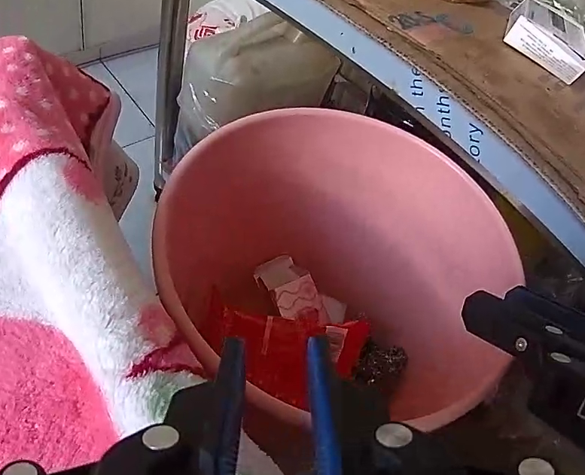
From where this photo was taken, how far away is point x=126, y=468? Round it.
Roughly 3 inches.
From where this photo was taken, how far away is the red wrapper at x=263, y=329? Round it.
Roughly 14 inches.
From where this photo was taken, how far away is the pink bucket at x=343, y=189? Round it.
Roughly 14 inches.
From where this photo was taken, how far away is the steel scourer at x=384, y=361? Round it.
Roughly 15 inches.
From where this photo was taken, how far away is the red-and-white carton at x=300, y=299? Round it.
Roughly 16 inches.
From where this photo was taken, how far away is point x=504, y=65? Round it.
Roughly 12 inches.
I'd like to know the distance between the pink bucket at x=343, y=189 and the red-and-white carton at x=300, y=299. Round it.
Roughly 4 inches.
